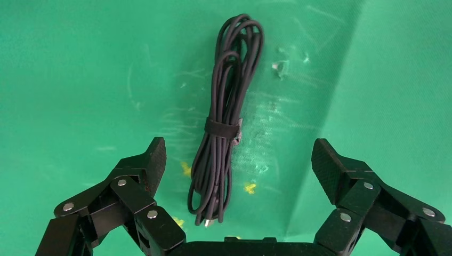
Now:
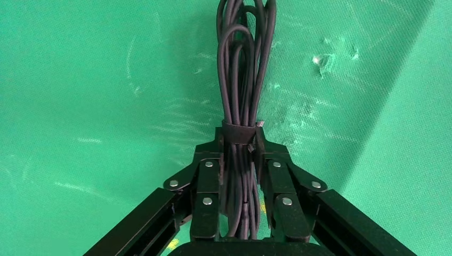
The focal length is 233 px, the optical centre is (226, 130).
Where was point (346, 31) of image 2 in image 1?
[296, 41]
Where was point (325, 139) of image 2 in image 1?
[290, 129]
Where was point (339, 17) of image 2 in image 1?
[288, 30]
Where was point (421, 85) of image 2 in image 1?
[362, 77]
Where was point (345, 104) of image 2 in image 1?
[302, 99]
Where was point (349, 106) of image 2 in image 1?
[306, 100]
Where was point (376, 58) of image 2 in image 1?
[322, 59]
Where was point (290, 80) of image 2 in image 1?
[256, 85]
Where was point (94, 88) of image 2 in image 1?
[104, 107]
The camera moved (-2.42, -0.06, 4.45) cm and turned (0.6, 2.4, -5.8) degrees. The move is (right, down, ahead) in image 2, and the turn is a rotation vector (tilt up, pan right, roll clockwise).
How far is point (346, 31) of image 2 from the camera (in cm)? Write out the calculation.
Same point in image 1: (296, 41)
Lens distortion: small
With the camera's turn undone = (296, 41) rotated by (-0.6, -2.4, 5.8) degrees = (294, 52)
Disparity in x = 294 - 346 = -52 px
Pixels from centre = 294 - 226 = 68 px
Depth = (focal length × move right - pixels from centre × move ahead) / disparity = (233 × (-2.42) - 68 × 4.45) / (-52) = (-563.86 - 302.6) / (-52) = -866.46 / (-52) = 16.7 cm
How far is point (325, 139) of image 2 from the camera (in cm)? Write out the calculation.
Same point in image 1: (290, 129)
Lens distortion: small
With the camera's turn undone = (290, 129) rotated by (-0.6, -2.4, 5.8) degrees = (279, 137)
Disparity in x = 279 - 325 = -46 px
Pixels from centre = 279 - 226 = 53 px
Depth = (focal length × move right - pixels from centre × move ahead) / disparity = (233 × (-2.42) - 53 × 4.45) / (-46) = (-563.86 - 235.85) / (-46) = -799.71 / (-46) = 17.4 cm
